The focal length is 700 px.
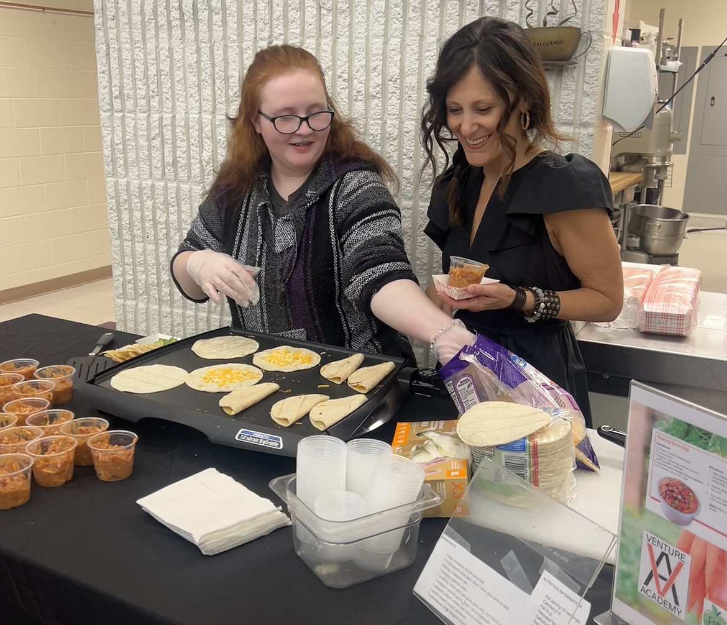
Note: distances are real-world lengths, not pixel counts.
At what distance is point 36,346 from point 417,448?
1353mm

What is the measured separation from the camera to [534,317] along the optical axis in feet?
5.77

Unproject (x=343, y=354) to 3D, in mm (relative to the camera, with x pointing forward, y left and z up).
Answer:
(1727, 49, -104)

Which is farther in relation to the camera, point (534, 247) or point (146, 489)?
point (534, 247)

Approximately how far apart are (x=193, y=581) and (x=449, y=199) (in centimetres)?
125

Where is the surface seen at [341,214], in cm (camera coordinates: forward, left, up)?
(199, 6, 28)

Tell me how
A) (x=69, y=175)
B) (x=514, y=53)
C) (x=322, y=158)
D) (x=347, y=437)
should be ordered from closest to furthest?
(x=347, y=437), (x=514, y=53), (x=322, y=158), (x=69, y=175)

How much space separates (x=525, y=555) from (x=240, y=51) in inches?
95.5

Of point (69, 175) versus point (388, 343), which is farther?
point (69, 175)

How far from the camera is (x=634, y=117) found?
85.0 inches

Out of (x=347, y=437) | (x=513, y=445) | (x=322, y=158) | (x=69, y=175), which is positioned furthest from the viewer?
(x=69, y=175)

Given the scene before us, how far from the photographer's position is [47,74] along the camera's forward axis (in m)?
5.52

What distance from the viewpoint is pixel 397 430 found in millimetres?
1333

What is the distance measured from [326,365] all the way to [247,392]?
0.24m

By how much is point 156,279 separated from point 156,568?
2446 mm

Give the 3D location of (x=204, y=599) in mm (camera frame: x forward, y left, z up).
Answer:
(992, 227, -409)

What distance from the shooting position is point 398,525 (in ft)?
3.34

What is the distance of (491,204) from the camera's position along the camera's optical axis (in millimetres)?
1829

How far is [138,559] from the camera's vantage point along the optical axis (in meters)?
1.08

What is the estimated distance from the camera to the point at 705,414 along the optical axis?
737 mm

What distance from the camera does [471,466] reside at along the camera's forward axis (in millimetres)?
1175

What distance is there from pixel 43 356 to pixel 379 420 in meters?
1.07

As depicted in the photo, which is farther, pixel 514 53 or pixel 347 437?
pixel 514 53
